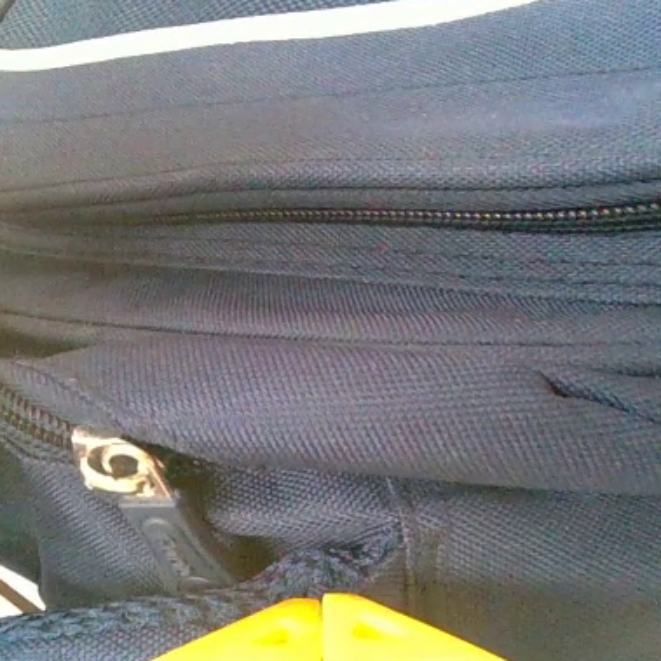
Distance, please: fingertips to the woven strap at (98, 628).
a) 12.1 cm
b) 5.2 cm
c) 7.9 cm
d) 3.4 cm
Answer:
d)
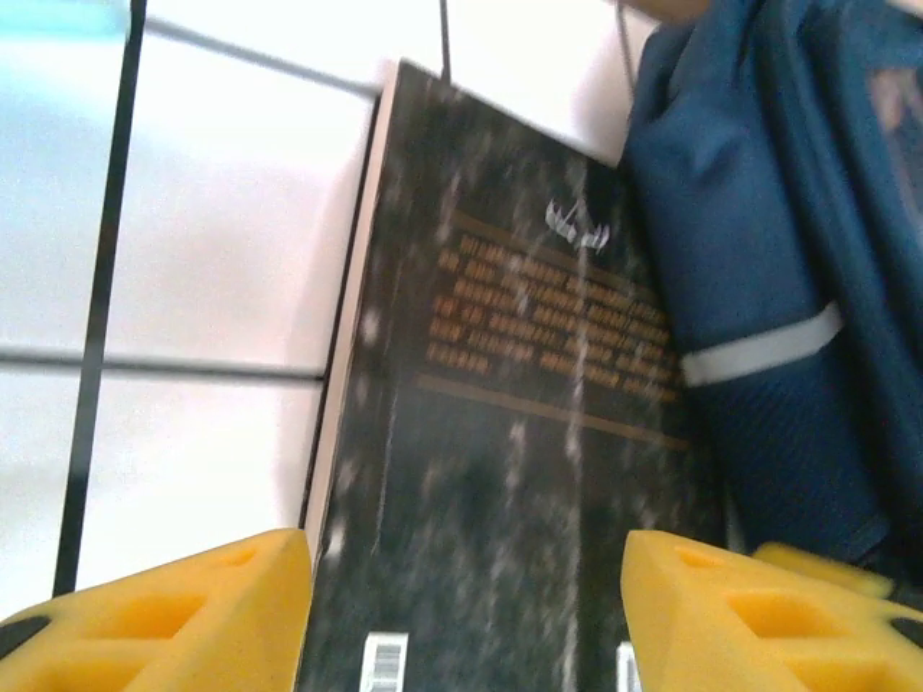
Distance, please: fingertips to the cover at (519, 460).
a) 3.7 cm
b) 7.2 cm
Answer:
b)
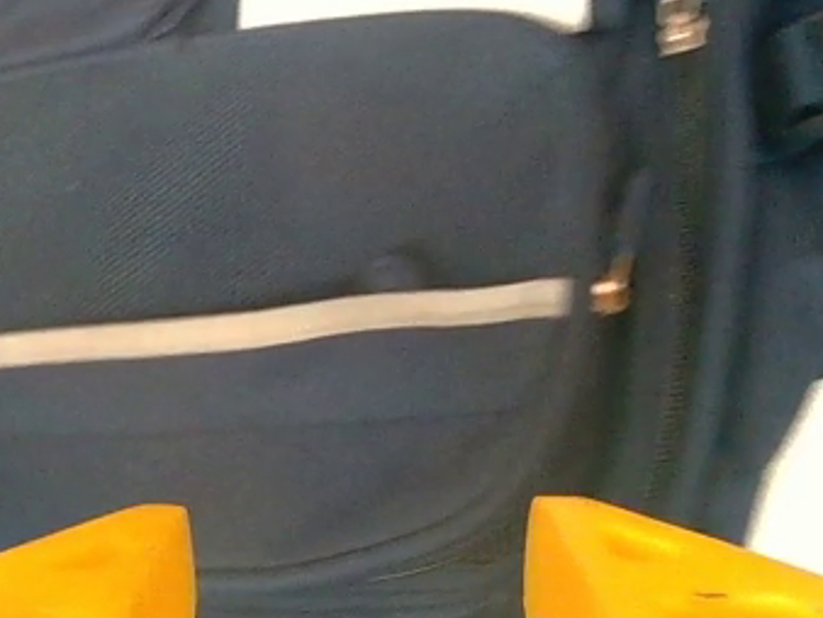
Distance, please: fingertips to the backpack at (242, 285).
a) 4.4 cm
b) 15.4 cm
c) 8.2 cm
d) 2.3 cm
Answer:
b)
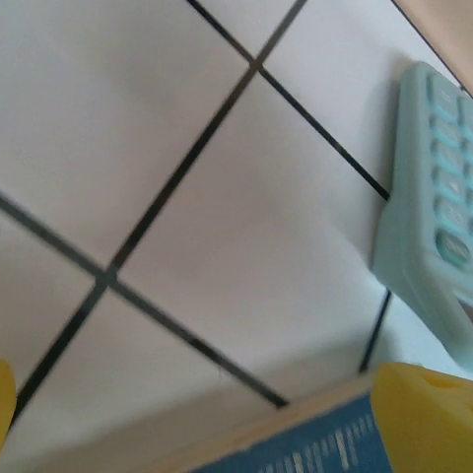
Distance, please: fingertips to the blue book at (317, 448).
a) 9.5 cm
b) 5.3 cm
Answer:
b)
